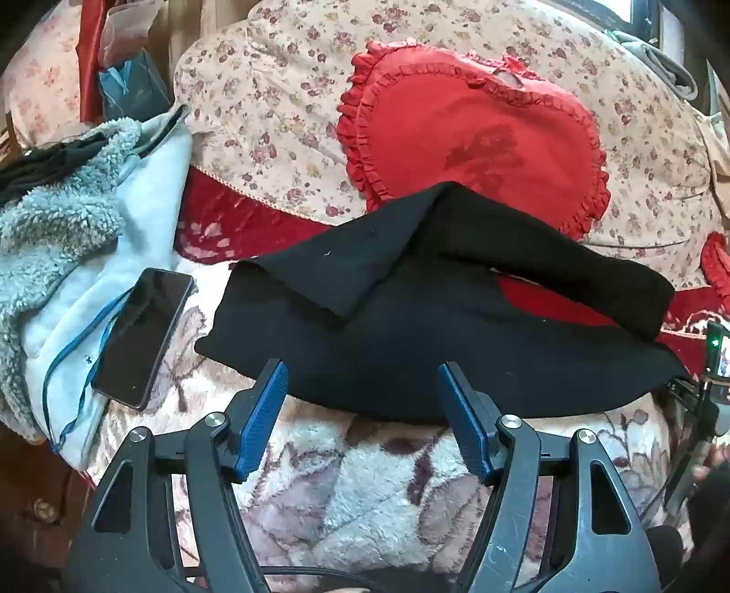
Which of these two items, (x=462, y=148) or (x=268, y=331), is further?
(x=462, y=148)

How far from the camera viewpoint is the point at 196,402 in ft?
0.616

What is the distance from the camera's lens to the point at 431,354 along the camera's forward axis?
0.685 feet

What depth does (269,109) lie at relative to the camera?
42.7 cm

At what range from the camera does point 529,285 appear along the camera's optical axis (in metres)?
0.309

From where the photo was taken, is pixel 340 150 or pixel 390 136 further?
pixel 340 150

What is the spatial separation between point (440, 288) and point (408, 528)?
21.1cm

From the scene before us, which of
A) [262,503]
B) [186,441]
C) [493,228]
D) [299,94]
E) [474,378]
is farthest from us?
[299,94]

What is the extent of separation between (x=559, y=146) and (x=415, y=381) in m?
0.349

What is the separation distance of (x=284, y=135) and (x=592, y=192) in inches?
20.75

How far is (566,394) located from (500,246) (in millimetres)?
173

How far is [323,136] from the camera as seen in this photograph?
427mm

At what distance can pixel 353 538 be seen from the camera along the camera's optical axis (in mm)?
136

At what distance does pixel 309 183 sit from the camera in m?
0.463

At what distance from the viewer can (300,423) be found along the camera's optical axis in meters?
0.184

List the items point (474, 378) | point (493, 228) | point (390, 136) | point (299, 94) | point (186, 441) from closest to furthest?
point (186, 441) → point (474, 378) → point (493, 228) → point (390, 136) → point (299, 94)

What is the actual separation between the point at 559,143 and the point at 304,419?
0.425 meters

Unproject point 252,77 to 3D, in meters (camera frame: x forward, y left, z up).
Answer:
(0.415, 0.228, 0.459)

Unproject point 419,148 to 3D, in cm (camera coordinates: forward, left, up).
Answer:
(31.4, -7.2, 18.9)

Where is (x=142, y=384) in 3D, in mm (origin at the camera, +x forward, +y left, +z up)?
(189, 200, -78)

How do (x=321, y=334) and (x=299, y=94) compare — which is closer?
(x=321, y=334)

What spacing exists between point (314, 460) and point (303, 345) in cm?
8.5

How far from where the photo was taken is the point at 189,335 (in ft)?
0.747
